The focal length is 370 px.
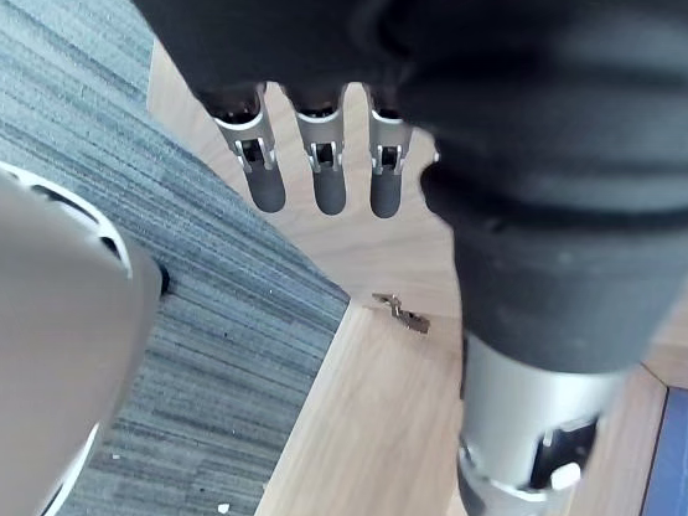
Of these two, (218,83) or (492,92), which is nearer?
(492,92)

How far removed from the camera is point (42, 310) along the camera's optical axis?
19.0 cm

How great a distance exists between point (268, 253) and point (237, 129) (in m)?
0.523

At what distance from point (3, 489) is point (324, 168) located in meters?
0.207

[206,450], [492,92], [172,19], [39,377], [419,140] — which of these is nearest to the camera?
[492,92]

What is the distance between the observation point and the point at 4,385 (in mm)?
172

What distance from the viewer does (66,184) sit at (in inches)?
20.72

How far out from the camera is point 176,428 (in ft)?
1.867

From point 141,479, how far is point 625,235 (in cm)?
67.5

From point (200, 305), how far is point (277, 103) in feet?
1.227

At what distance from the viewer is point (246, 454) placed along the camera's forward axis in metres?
0.613

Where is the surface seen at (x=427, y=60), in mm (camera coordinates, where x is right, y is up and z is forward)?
(11, 26, 50)

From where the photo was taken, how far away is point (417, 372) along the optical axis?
0.689 metres

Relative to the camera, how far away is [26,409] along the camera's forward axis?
18.2 cm

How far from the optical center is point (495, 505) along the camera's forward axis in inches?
2.64

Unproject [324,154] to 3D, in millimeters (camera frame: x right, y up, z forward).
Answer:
(-8, 45, 168)

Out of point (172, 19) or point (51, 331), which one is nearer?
point (172, 19)

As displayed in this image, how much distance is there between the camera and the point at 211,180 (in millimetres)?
609

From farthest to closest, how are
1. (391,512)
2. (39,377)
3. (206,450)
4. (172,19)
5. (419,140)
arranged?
(391,512) > (206,450) > (419,140) > (39,377) > (172,19)

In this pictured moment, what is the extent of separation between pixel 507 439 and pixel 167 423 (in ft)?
2.027

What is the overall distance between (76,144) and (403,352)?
1.906 feet

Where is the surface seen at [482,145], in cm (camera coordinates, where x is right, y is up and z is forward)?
(1.7, 1.4, 4.6)

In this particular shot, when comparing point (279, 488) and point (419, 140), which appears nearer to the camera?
point (419, 140)
